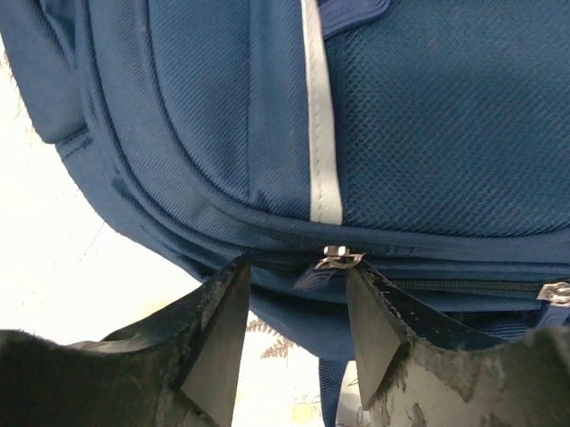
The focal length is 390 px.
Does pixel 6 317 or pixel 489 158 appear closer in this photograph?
pixel 489 158

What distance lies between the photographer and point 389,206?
0.118m

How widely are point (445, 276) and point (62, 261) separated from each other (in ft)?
0.639

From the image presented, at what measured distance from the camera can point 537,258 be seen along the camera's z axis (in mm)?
138

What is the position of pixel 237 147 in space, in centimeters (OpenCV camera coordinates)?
(-1.4, -2.0, 11.8)

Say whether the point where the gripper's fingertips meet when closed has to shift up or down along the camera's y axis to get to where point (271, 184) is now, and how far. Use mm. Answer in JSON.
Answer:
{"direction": "up", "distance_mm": 29}

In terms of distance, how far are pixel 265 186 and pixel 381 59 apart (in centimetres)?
5.6

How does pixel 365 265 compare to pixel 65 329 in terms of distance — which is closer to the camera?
pixel 365 265

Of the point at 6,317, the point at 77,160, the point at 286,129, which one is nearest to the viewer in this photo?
the point at 286,129

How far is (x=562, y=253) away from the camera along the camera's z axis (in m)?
0.139

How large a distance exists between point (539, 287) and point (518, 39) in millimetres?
92

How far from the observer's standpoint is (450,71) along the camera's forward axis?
123mm

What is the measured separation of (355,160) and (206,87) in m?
0.051

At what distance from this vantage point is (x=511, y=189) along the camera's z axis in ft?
0.390

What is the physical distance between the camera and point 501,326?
0.159m

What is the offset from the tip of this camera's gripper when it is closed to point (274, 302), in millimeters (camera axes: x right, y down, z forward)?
(-9, 17, 10)

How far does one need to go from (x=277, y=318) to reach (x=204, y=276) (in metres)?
0.036

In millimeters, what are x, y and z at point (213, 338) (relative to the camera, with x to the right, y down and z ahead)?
(-17, 29, 90)

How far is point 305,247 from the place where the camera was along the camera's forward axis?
0.126 m

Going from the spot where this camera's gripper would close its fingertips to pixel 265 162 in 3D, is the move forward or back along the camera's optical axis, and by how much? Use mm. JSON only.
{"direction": "back", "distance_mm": 34}

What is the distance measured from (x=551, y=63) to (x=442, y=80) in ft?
0.120

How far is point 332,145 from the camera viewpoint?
11.4cm

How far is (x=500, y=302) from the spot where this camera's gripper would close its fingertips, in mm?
84

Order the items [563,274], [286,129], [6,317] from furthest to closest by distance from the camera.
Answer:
[6,317] → [563,274] → [286,129]

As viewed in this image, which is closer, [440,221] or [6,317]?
[440,221]

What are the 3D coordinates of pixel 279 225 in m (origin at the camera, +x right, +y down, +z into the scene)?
(-0.002, 0.004, 0.115)

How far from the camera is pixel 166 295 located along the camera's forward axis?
0.707 ft
